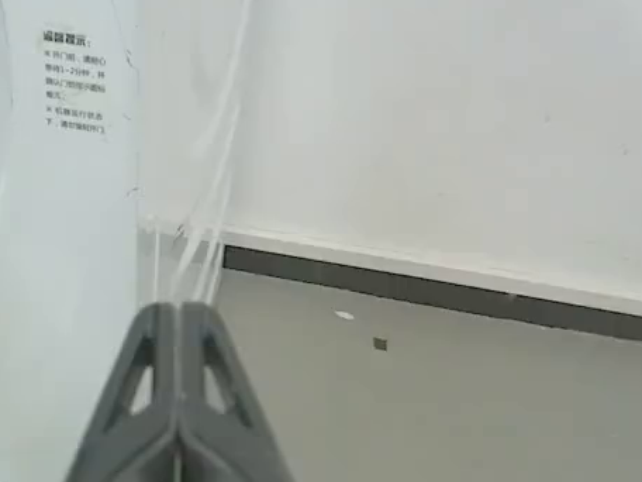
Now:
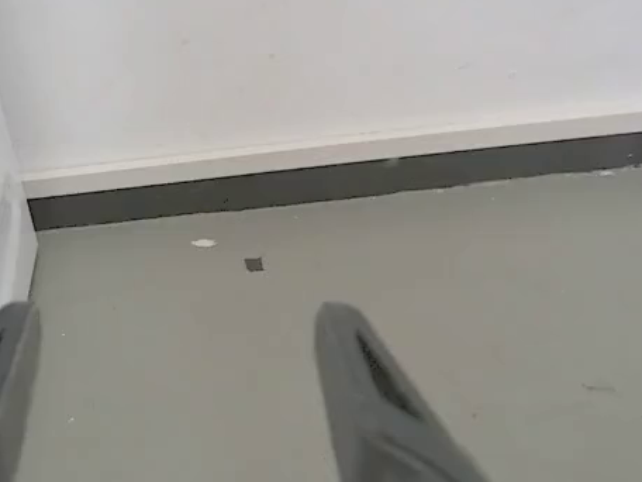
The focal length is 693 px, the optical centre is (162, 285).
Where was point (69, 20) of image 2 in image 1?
[299, 133]
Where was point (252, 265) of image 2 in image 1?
[378, 344]
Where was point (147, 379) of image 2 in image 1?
[284, 405]
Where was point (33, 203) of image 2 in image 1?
[227, 248]
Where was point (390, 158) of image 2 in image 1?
[510, 293]
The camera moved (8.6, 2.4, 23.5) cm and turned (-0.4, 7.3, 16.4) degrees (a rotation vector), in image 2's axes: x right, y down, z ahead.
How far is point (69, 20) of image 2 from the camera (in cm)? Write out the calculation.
In image 1: (299, 133)
Lens distortion: small
With the camera's turn undone = (299, 133) rotated by (0.4, -7.3, -16.4) degrees = (162, 110)
Shift in x = 162 − 69 = 93 px
Pixels from centre = 162 − 162 = 0 px
Depth = (focal length × move right − pixels from centre × move ahead) / shift = (693 × 8.6 − 0 × 23.5) / 93 = (5959.8 − 0) / 93 = 5959.8 / 93 = 64.1 cm
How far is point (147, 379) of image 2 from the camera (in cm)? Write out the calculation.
In image 1: (284, 405)
Lens distortion: small
With the camera's turn undone = (284, 405) rotated by (0.4, -7.3, -16.4) degrees = (223, 372)
Shift in x = 223 − 147 = 76 px
Pixels from centre = 223 − 162 = 61 px
Depth = (focal length × move right − pixels from centre × move ahead) / shift = (693 × 8.6 − 61 × 23.5) / 76 = (5959.8 − 1433.5) / 76 = 4526.3 / 76 = 59.6 cm
